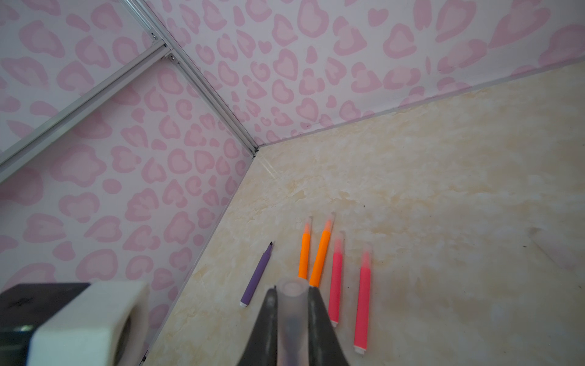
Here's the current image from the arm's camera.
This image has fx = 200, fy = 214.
If the purple pen at x=259, y=271 were moved to exactly where the pen cap at x=291, y=287 is, would it look bigger in the photo? Format: JSON
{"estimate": "yes"}
If an editor dragged the two together until they overlapped, respecting occlusion by depth, which of the pen cap at x=291, y=287 or the orange pen at x=320, y=261 would stay fully visible? Format: JSON
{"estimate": "the pen cap"}
